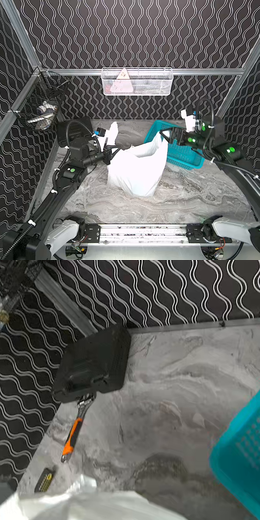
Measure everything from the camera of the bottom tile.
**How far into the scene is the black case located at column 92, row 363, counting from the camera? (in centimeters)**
The black case located at column 92, row 363 sits about 70.7 centimeters away.

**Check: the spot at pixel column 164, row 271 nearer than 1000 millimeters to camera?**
Yep

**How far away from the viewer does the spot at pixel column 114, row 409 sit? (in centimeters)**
It's 65.7 centimeters away.

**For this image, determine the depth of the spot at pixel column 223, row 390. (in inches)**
Estimated at 20.3 inches.

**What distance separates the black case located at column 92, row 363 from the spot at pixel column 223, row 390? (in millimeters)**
Straight line: 357 millimeters.

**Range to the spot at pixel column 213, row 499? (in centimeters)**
Looks like 42.1 centimeters.

